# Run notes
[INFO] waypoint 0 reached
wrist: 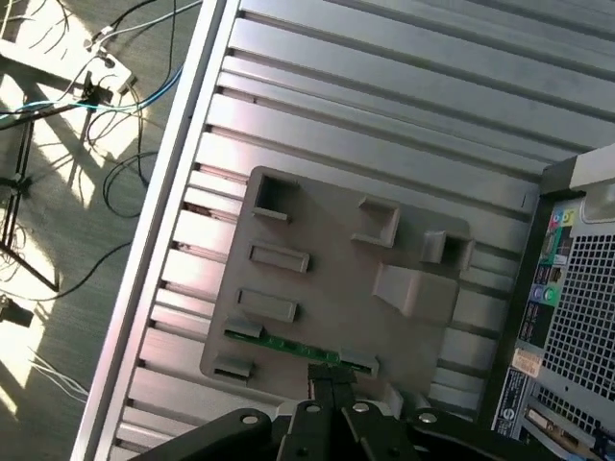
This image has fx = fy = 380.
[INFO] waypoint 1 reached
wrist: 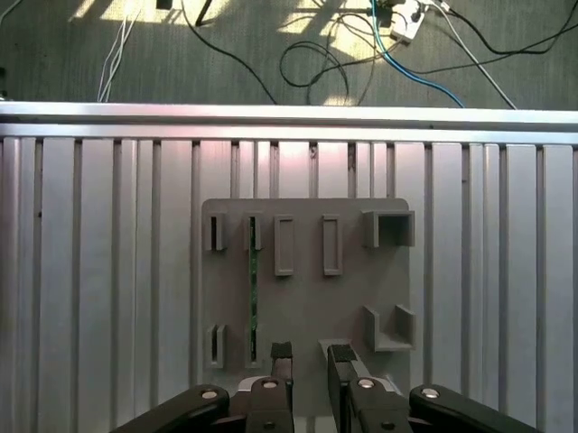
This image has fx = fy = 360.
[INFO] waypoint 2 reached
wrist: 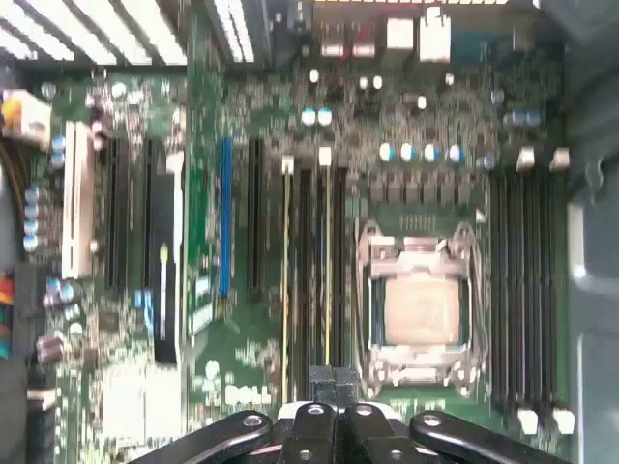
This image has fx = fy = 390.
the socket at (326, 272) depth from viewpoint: 22.4 cm
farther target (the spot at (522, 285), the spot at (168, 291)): The spot at (522, 285)
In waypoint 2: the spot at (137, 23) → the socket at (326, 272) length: 16.0 cm
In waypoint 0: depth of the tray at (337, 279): 36.0 cm
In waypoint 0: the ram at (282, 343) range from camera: 34.7 cm
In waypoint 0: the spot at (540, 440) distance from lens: 30.7 cm
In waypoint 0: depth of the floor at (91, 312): 120.4 cm
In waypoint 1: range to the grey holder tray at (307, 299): 35.4 cm
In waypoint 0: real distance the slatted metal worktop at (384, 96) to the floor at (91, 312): 118.9 cm
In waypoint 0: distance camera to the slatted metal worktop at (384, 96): 37.2 cm
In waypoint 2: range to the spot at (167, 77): 22.9 cm
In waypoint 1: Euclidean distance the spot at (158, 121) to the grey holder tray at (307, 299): 23.5 cm
